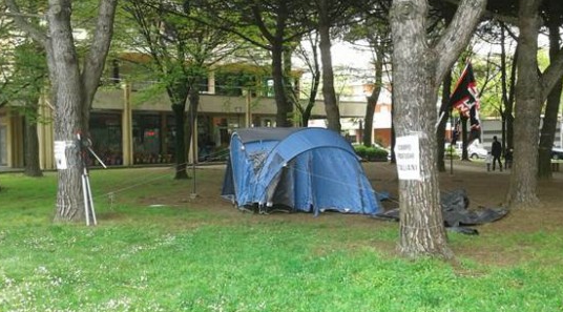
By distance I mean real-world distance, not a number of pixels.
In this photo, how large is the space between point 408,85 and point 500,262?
2382mm

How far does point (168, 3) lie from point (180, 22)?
28.3 inches

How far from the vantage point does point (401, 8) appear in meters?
7.79

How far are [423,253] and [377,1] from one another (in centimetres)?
1113

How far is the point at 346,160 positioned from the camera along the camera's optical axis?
43.7 ft

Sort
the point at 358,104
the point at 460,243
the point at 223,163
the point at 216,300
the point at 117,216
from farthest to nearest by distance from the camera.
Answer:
the point at 358,104 > the point at 223,163 > the point at 117,216 > the point at 460,243 > the point at 216,300

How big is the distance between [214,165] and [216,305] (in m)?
28.6

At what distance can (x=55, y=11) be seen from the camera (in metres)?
11.9

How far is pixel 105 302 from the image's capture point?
6.24m

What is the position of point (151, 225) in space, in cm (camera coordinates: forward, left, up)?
(1151, 225, -120)

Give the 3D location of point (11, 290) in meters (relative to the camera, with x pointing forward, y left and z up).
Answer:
(6.69, 2.71, -1.35)

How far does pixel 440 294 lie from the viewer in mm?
6151

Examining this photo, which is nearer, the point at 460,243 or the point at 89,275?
the point at 89,275

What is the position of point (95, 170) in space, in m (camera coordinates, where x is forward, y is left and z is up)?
(30.49, 8.53, -0.68)

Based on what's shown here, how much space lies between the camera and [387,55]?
29922 mm

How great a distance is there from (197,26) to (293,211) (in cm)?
1044

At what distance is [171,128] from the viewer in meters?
39.0

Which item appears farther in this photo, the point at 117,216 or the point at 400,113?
the point at 117,216

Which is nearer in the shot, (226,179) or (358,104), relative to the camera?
(226,179)

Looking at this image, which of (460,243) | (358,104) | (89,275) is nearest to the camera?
(89,275)

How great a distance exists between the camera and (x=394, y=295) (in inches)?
243

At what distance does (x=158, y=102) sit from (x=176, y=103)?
12258 mm

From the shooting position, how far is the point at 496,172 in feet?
84.4
